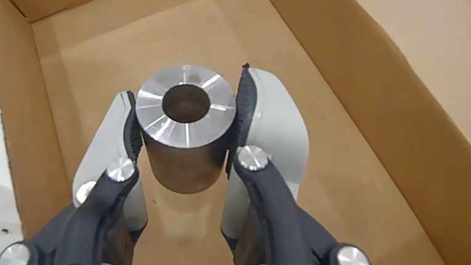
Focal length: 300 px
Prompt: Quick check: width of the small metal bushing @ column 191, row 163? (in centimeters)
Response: That'd be about 3.2 centimeters.

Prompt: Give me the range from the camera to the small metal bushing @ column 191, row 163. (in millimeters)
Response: The small metal bushing @ column 191, row 163 sits about 112 millimeters away.

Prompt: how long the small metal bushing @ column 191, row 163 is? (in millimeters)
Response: My estimate is 56 millimeters.

